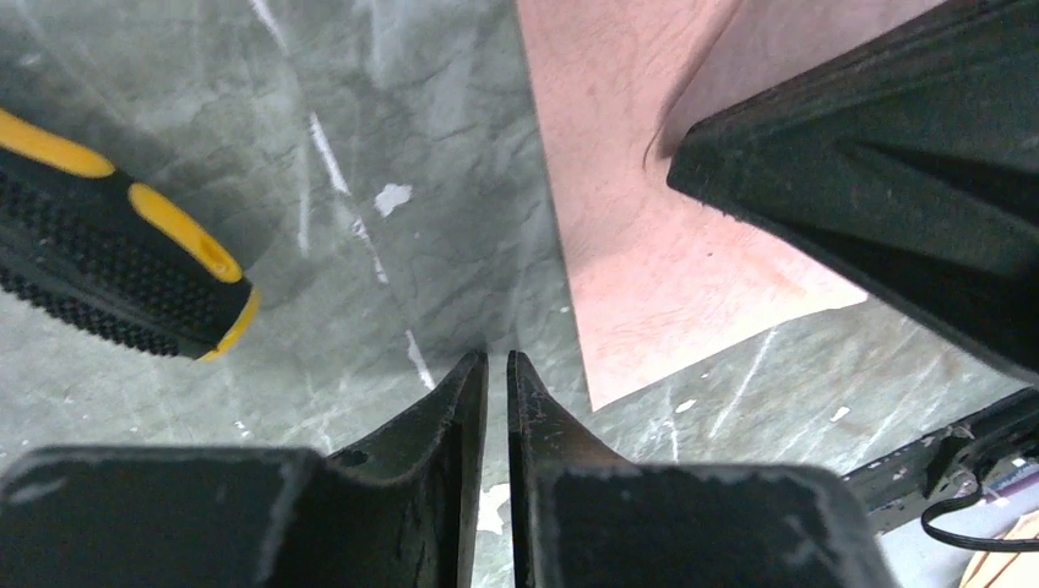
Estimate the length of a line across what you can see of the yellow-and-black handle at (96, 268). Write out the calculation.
Actual size: about 2.5 cm
Opposite edges: (67, 322), (142, 184)
Apparent size = sqrt((142 - 67)^2 + (322 - 184)^2) = 157 px
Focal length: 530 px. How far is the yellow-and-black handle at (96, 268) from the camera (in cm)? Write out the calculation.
Depth = focal length * actual size / apparent size = 530 * 2.5 / 157 = 8.4 cm
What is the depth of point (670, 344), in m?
0.177
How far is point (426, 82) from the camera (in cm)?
10.4
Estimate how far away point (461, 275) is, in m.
0.134
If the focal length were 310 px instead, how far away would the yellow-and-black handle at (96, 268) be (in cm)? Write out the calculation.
Depth = focal length * actual size / apparent size = 310 * 2.5 / 157 = 4.9 cm
